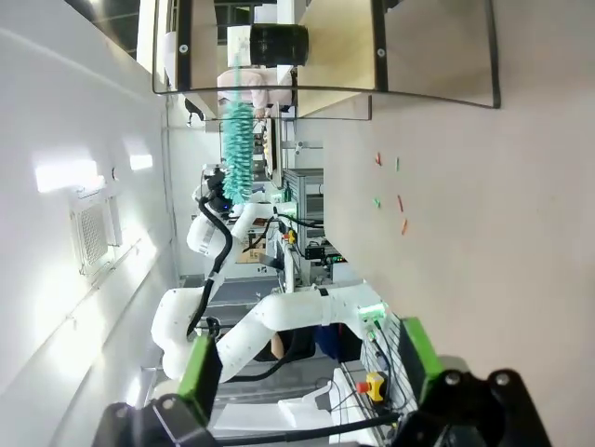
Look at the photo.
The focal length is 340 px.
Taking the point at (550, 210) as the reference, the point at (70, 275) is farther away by 2023 millimeters.
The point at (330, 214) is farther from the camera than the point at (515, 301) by 778 millimeters.
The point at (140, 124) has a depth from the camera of 4222 millimeters.
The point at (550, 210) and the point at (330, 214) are 846 millimeters apart.
